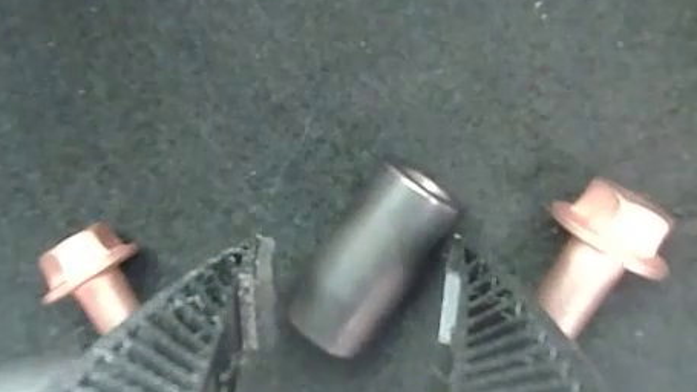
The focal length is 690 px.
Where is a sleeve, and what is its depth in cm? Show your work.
Pixel: (368, 251)
Edges: (309, 341), (433, 181)
Size in the image = √((433 − 309)² + (341 − 181)²) = 202 px
Actual size ≈ 3.7 cm
Depth = focal length × actual size ÷ size in the image = 690 × 3.7 ÷ 202 = 12.6 cm
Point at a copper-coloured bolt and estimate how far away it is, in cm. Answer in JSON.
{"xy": [601, 245], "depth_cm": 11.2}
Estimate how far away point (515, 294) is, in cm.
10.5
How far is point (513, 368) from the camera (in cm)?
9.4
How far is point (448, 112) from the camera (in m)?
0.13
